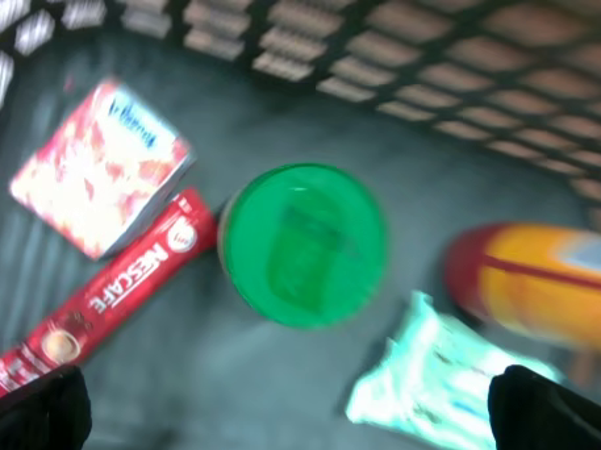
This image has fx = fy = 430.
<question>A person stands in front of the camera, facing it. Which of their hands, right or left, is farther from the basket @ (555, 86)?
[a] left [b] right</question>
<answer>[b]</answer>
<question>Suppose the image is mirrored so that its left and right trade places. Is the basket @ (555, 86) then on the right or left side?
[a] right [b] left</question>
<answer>[b]</answer>
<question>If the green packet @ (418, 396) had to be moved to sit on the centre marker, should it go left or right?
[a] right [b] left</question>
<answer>[b]</answer>
